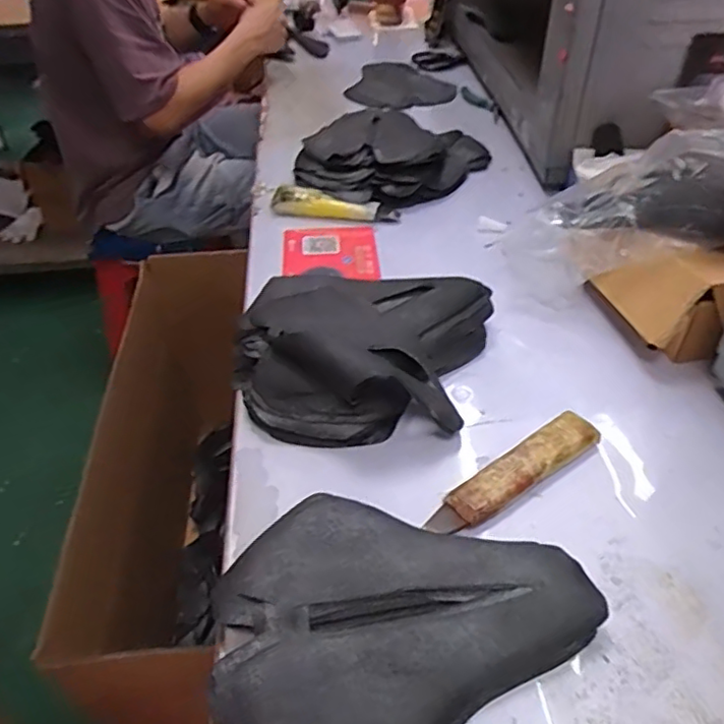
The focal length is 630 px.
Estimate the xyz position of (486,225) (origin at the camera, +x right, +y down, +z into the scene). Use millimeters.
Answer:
(166, -182, 839)

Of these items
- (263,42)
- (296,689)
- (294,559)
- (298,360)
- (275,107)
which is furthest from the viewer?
(263,42)

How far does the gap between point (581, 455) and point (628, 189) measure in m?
0.28

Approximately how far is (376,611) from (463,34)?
4.172 ft

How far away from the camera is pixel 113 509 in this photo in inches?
57.34

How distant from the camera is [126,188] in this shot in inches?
52.04

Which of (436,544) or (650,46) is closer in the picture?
(436,544)

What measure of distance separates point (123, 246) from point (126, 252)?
0.02m

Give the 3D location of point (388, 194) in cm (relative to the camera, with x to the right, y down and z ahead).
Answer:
(3.8, -23.3, 87.9)

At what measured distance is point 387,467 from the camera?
0.56m

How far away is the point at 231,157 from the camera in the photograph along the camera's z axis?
1.42 metres

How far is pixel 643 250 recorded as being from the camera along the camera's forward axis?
0.66 metres

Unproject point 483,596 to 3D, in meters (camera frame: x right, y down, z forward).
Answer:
(0.085, 0.164, 0.444)

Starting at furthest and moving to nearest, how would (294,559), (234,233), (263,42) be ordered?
1. (234,233)
2. (263,42)
3. (294,559)

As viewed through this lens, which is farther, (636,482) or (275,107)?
(275,107)

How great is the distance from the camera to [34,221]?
2320mm

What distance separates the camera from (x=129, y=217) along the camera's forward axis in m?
1.34

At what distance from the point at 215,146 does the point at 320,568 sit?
3.847ft

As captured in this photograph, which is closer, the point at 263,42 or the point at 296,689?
the point at 296,689

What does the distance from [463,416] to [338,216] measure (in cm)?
40.0

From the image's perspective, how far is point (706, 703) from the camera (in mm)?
408

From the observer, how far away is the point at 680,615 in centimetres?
45.3

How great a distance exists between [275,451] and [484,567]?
214 mm
